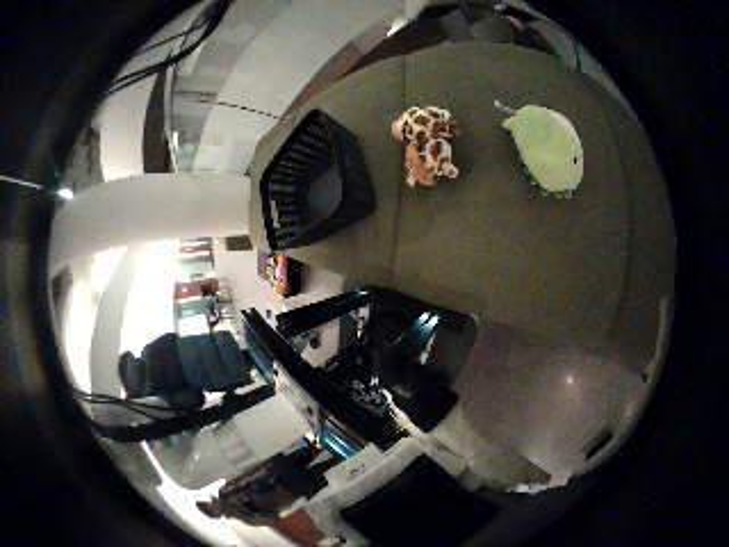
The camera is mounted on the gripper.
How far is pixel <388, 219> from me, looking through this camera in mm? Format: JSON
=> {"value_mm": 406}
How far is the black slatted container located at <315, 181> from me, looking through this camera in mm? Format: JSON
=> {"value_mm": 540}
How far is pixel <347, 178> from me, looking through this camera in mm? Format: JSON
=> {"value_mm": 309}
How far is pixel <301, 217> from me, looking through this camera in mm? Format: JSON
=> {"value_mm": 612}
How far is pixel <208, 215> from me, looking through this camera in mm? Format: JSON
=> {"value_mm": 1017}
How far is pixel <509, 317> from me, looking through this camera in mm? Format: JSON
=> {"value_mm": 267}
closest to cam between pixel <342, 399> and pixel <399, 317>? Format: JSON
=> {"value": "pixel <342, 399>"}
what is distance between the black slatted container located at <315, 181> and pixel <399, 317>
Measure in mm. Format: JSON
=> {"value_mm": 544}
